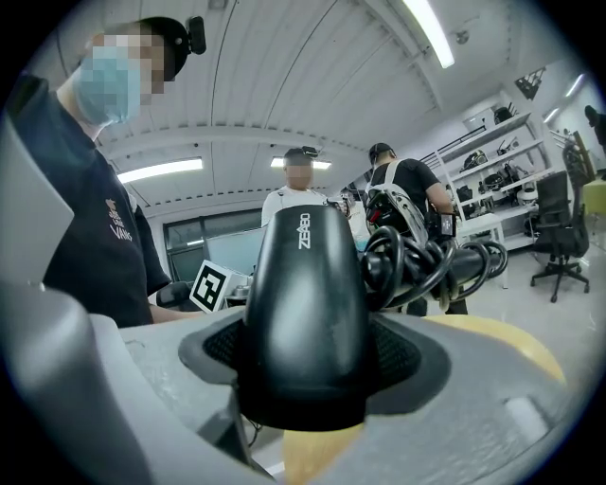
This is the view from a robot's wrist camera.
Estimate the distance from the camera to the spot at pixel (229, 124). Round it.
1.5 m
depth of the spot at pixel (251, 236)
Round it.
3.7 m
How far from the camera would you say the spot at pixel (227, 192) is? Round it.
3.1 m
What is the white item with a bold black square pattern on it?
It is a printed fiducial marker, the kind of square code that cameras use for tracking.
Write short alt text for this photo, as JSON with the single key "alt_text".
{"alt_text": "Fisheye view over a black and grey device, with three people wearing caps or head-mounted gear in a bright workshop with shelves behind them."}
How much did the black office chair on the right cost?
The photo can't tell me its price.
